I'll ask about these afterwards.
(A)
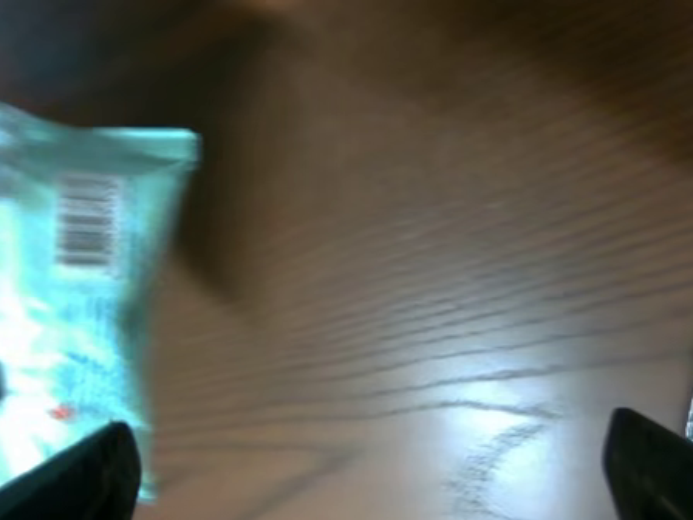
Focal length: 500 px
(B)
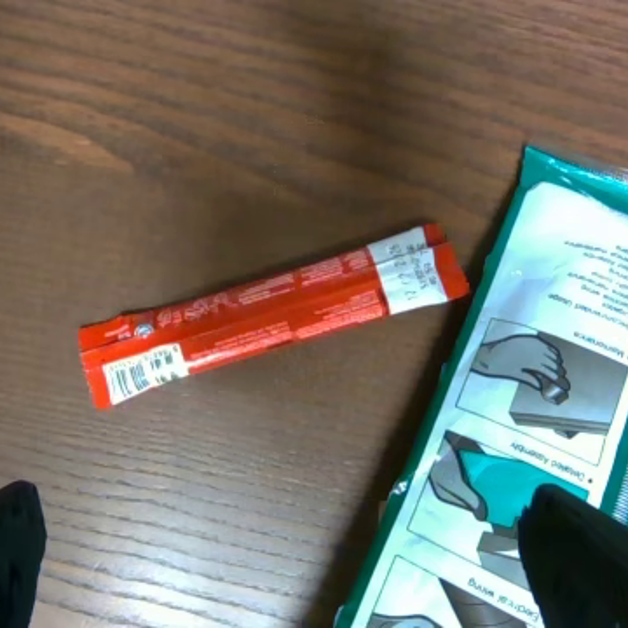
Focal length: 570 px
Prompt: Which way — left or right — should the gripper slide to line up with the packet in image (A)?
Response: left

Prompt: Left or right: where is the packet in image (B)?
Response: left

